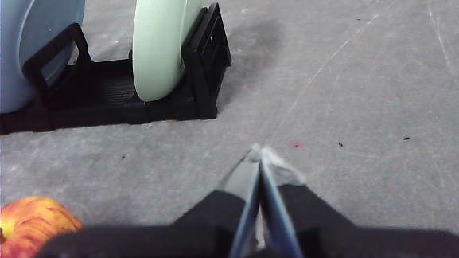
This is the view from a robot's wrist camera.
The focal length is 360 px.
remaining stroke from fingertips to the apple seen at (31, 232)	3.8 cm.
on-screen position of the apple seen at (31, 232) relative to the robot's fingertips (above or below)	Below.
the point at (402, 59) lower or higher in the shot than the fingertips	Higher.
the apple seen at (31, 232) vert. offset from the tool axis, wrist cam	7.1 cm down.
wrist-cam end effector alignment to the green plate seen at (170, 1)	7.0 cm to the left / 3.4 cm up.
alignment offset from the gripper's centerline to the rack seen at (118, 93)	16.7 cm to the left / 8.7 cm down.
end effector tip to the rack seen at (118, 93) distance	33.7 cm.
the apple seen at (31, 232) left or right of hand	Left.
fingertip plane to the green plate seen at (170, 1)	17.0 cm.
